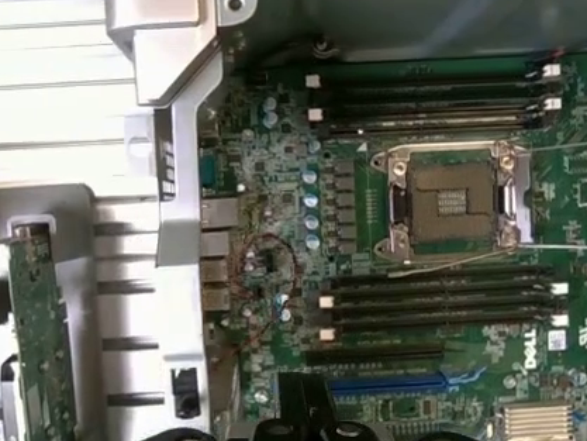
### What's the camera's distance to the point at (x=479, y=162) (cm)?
Approximately 36.6 cm

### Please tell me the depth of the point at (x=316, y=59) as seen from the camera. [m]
Approximately 0.355 m

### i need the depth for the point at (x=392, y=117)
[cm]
Approximately 36.2 cm

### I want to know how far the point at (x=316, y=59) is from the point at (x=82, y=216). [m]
Approximately 0.184 m

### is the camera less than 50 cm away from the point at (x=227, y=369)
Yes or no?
Yes

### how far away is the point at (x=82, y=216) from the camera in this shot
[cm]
Approximately 36.5 cm

